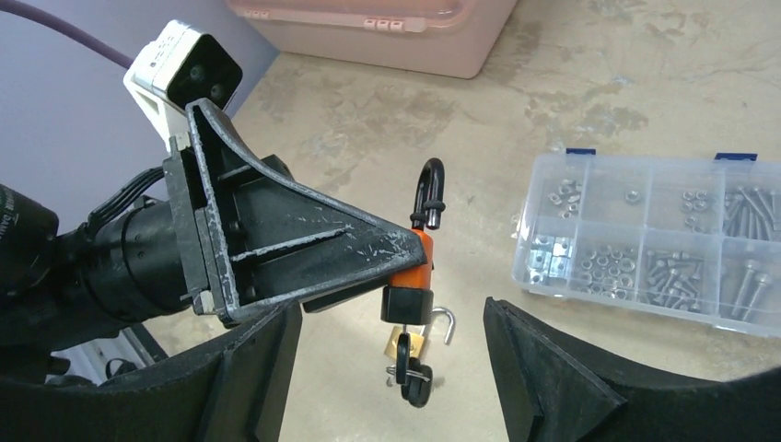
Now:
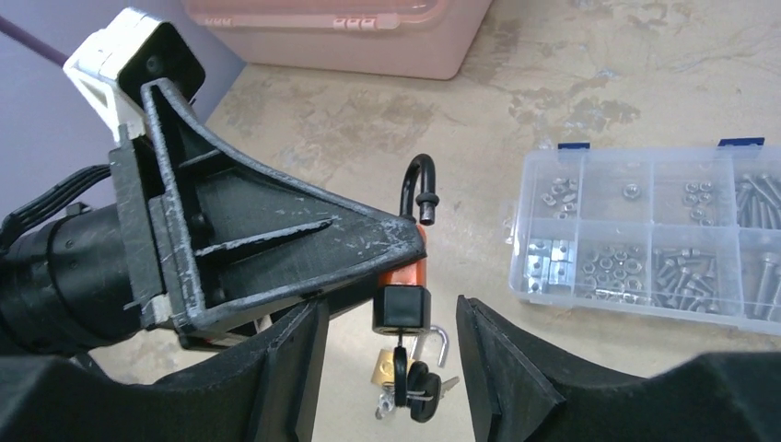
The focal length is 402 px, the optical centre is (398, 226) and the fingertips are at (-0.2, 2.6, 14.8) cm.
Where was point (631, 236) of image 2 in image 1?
[627, 237]
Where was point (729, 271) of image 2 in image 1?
[712, 274]
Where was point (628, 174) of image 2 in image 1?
[630, 180]
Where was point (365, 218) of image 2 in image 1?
[374, 228]
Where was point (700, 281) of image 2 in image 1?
[686, 282]
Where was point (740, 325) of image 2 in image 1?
[716, 323]
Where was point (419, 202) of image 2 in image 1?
[427, 208]
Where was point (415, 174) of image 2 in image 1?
[427, 178]
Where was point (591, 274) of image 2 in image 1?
[588, 270]
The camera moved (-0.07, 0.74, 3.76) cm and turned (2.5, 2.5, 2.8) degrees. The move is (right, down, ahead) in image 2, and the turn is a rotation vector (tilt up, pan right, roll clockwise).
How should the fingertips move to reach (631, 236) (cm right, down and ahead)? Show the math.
Same point in image 1: (627, 237)
Lens distortion: small
Without the rotation = (627, 237) rotated by (-2.5, -2.5, -2.8) degrees = (605, 244)
Disparity in x = 605 - 631 = -26 px
Pixels from centre = 605 - 398 = 207 px
Depth = (focal length * move right - pixels from centre * move ahead) / disparity = (402 * (-0.07) - 207 * 3.76) / (-26) = (-28.14 - 778.32) / (-26) = -806.46 / (-26) = 31.0 cm
Right of the camera ~ 18.2 cm
Down from the camera ~ 0.8 cm
Offset = (right, down, depth) - fingertips = (18.2, 0.8, 31.0) - (-0.2, 2.6, 14.8) = (18.4, -1.8, 16.2) cm
If I closed now, would that point be between the fingertips? no
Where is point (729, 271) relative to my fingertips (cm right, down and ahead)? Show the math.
Same point in image 1: (712, 274)
Lens distortion: small
Without the rotation = (712, 274) rotated by (-2.5, -2.5, -2.8) degrees = (689, 275)
Disparity in x = 689 - 729 = -40 px
Pixels from centre = 689 - 398 = 291 px
Depth = (focal length * move right - pixels from centre * move ahead) / disparity = (402 * (-0.07) - 291 * 3.76) / (-40) = (-28.14 - 1094.16) / (-40) = -1122.3 / (-40) = 28.1 cm
Right of the camera ~ 23.6 cm
Down from the camera ~ 3.2 cm
Offset = (right, down, depth) - fingertips = (23.6, 3.2, 28.1) - (-0.2, 2.6, 14.8) = (23.8, 0.6, 13.3) cm
If I closed now, would that point be between the fingertips? no
